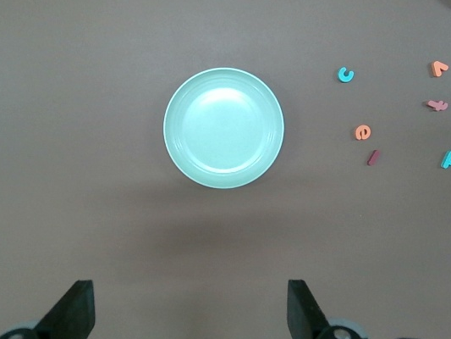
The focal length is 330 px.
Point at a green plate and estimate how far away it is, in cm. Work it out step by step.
Pixel: (223, 127)
Opposite edges: (181, 85), (266, 170)
Span in pixels = √((266 - 181)² + (170 - 85)²) = 120 px
Actual span ≈ 19.6 cm
Distance = focal length · actual span / span in pixels = 330 · 19.6 / 120 = 53.9 cm
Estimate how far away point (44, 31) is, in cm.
53.4
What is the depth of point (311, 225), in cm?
58.6
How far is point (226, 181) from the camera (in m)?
0.55
